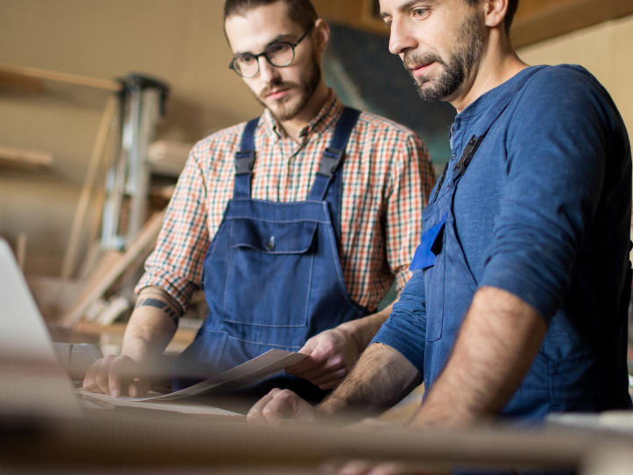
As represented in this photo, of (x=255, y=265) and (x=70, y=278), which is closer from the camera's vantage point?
(x=255, y=265)

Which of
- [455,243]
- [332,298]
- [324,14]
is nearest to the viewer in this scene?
[455,243]

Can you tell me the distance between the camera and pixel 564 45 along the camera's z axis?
5791mm

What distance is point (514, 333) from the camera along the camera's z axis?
2.82 feet

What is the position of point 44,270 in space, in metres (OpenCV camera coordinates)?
(-1.71, 0.21, 5.00)

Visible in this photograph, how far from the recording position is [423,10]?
1.31 m

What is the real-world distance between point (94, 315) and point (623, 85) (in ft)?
11.8

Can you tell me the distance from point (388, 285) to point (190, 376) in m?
0.57

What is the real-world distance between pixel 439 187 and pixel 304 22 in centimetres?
74

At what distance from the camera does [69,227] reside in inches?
202

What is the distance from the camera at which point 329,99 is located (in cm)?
203

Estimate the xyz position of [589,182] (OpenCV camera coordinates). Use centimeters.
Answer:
(32, -7, 94)

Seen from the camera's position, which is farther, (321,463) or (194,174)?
(194,174)

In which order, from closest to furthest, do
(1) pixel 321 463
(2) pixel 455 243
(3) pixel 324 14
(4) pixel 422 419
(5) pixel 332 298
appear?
(1) pixel 321 463 < (4) pixel 422 419 < (2) pixel 455 243 < (5) pixel 332 298 < (3) pixel 324 14

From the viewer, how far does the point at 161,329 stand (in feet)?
6.14

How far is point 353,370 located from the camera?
1384 mm

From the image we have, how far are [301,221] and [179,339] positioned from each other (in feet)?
6.10

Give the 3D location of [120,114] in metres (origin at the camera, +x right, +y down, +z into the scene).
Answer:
(-1.28, -0.80, 5.16)

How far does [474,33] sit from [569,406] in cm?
63

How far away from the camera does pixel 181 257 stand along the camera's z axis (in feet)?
6.61

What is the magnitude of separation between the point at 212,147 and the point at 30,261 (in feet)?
10.8

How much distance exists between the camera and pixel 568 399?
1021mm

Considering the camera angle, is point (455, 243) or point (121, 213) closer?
point (455, 243)
